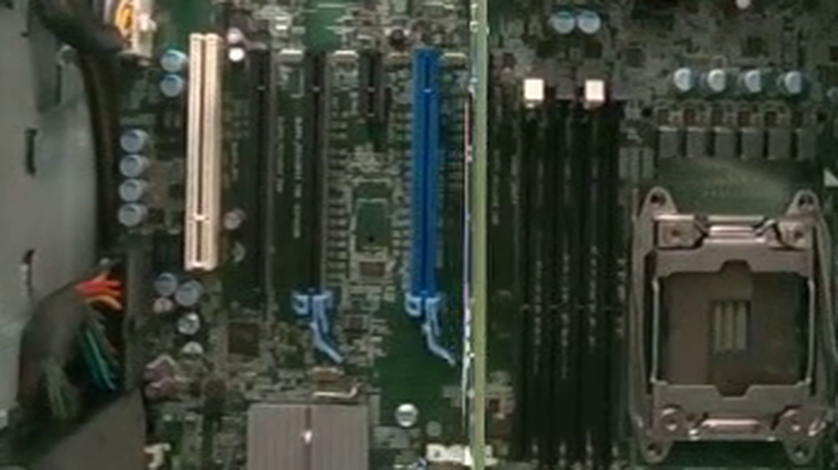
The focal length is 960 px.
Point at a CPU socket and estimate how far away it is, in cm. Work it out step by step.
Position in the image: (730, 306)
Opposite edges: (732, 438), (735, 215)
Size in the image = √((735 − 732)² + (438 − 215)²) = 223 px
Physical size ≈ 8.3 cm
Distance from the camera = focal length × physical size ÷ size in the image = 960 × 8.3 ÷ 223 = 35.7 cm
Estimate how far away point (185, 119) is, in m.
0.358
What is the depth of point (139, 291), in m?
0.344
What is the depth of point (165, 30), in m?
0.361
